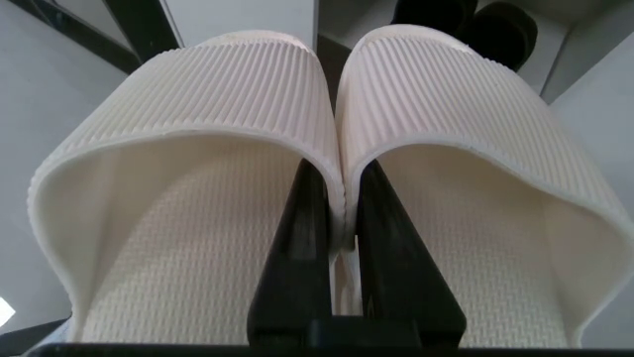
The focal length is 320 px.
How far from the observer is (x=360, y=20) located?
507 mm

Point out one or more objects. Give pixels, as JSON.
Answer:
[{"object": "white slippers", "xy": [342, 109]}]

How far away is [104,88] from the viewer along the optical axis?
87.7cm
